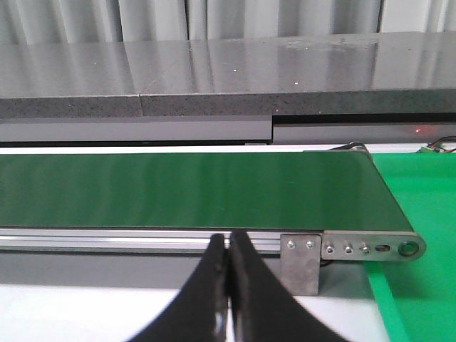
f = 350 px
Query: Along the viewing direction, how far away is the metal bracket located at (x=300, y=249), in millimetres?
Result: 304 mm
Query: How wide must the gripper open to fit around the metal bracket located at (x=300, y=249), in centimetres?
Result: 3.4 cm
